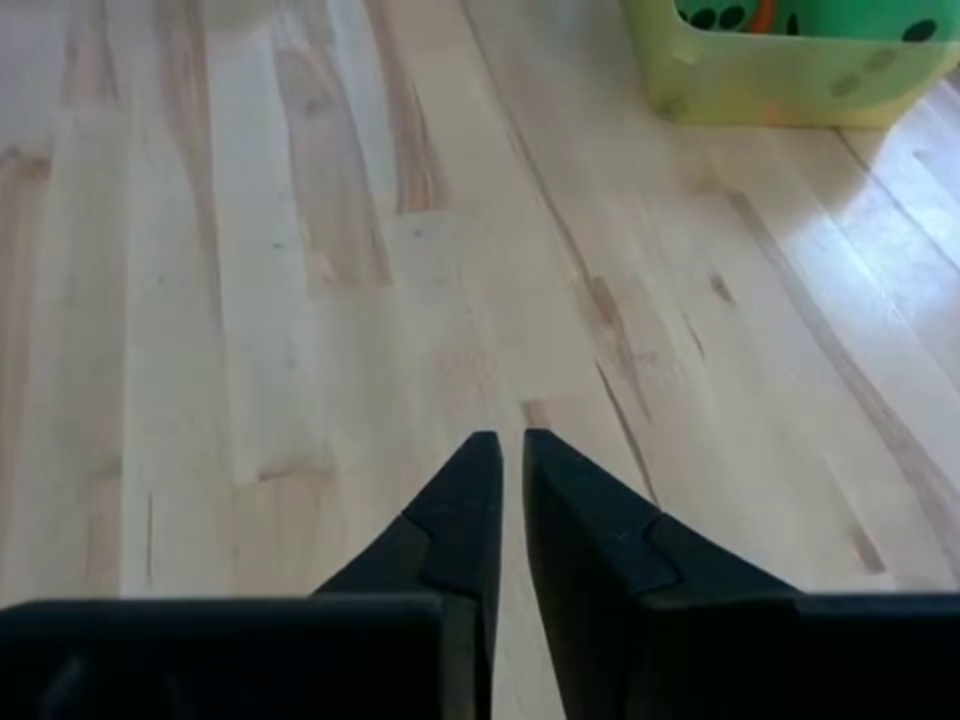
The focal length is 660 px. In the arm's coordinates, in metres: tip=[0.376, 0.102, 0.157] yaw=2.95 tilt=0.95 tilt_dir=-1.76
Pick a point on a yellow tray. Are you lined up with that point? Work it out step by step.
Yellow tray: pixel (725, 79)
Spot straight below the gripper: (489, 650)
Gap right in the picture ≈ 0.149 m
Gap up in the picture ≈ 0.309 m
Picture right, in the arm's axes = (cos(yaw), sin(yaw)) = (cos(2.95), sin(2.95)) = (-0.982, 0.190)
Picture up, in the arm's axes = (-sin(yaw), cos(yaw)) = (-0.190, -0.982)
Move = gap right × picture right + gap up × picture up = 0.149 × (-0.982, 0.190) + 0.309 × (-0.190, -0.982) = (-0.205, -0.275) m
Target = tip + move = (0.376, 0.102) + (-0.205, -0.275) = (0.171, -0.173) m
Length of the move = √((-0.205)² + (-0.275)²) = 0.343 m
Lined up (within 0.02 m)? 0.343 ≥ 0.02, so no
